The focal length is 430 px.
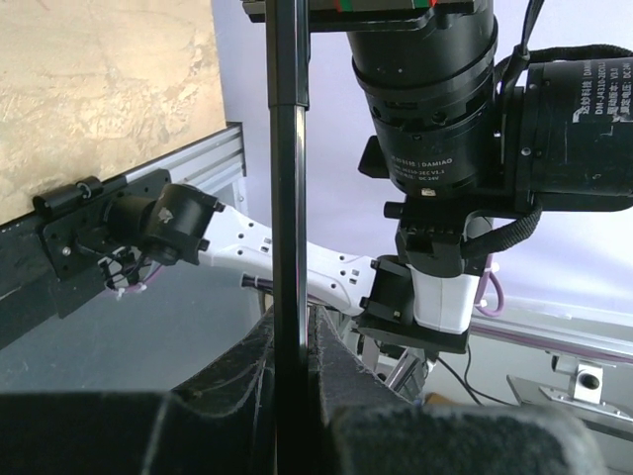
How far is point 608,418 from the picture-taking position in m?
0.588

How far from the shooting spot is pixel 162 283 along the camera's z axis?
0.639 m

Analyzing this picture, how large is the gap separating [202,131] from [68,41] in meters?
0.245

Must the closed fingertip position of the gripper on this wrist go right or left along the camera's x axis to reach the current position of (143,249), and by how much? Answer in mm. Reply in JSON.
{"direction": "left", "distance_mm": 182}

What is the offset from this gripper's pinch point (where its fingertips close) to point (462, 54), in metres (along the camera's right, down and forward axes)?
(0.060, -0.094, 0.009)

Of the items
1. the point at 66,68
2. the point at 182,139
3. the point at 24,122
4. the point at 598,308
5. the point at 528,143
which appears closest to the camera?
the point at 528,143

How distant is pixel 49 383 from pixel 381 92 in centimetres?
50.9

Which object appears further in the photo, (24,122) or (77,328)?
(77,328)

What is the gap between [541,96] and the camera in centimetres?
17.3

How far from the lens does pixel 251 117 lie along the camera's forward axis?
0.747 m

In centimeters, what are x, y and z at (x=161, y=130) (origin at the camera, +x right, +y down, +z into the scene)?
(-21.6, -15.0, 59.6)

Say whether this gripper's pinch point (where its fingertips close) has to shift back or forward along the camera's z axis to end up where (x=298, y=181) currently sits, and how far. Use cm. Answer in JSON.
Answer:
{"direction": "back", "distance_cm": 5.9}

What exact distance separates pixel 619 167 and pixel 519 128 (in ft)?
0.136

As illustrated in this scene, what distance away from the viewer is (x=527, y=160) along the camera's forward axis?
7.14 inches

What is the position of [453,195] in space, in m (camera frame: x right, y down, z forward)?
(0.069, -0.021, 0.214)

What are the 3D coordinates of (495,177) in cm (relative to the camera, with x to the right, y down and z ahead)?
(8.9, -3.0, 20.9)

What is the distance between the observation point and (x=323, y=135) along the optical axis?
2.341 feet

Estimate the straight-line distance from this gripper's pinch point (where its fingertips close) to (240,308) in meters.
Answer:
0.744

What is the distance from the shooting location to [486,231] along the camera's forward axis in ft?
0.807

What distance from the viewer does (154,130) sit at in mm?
583

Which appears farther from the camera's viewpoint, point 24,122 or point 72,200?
point 72,200

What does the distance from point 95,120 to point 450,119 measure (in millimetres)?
455

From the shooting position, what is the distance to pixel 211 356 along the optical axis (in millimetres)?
790

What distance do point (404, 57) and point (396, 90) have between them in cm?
1.4

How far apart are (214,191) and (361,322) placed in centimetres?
38.0

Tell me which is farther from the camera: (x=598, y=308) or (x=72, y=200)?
(x=598, y=308)

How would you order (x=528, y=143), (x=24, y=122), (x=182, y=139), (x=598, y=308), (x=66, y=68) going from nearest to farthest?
(x=528, y=143), (x=24, y=122), (x=66, y=68), (x=182, y=139), (x=598, y=308)
